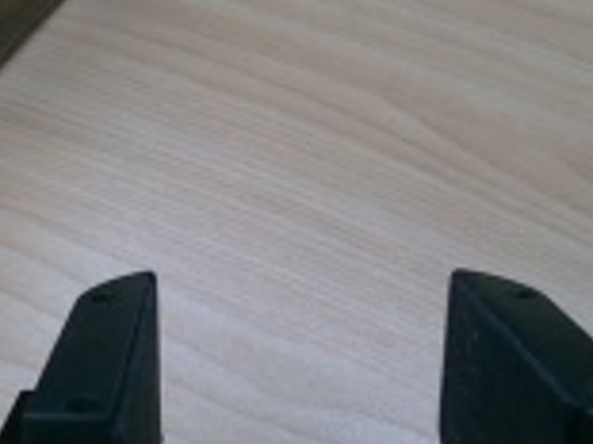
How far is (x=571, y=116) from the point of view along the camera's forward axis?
282mm

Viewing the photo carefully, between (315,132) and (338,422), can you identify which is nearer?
(338,422)

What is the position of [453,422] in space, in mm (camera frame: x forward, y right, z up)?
(99, 19, -24)

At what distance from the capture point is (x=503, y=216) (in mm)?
257

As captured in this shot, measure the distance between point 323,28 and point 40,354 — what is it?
0.156m

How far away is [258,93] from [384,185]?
0.056 meters

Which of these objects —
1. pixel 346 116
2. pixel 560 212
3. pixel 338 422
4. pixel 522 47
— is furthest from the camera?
pixel 522 47

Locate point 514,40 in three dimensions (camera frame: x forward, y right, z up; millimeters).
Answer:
(304, 76, 63)

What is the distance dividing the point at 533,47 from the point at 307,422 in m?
0.163

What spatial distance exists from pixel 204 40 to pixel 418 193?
3.88 inches

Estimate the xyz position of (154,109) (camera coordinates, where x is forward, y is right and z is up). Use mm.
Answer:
(281, -48, 38)

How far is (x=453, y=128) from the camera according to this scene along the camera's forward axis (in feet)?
0.911

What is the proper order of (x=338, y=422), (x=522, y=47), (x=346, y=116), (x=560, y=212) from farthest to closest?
(x=522, y=47)
(x=346, y=116)
(x=560, y=212)
(x=338, y=422)

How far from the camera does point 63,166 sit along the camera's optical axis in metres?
0.264

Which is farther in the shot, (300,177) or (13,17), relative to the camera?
(13,17)

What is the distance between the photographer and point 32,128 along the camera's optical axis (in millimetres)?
274

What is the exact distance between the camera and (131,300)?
0.310ft

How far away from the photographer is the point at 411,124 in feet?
0.915

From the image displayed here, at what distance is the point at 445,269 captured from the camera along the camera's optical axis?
245mm

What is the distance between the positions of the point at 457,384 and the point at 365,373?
0.127 m

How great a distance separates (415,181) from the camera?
264 mm

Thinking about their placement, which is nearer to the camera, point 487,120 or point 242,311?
point 242,311

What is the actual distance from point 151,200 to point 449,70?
11.3 cm
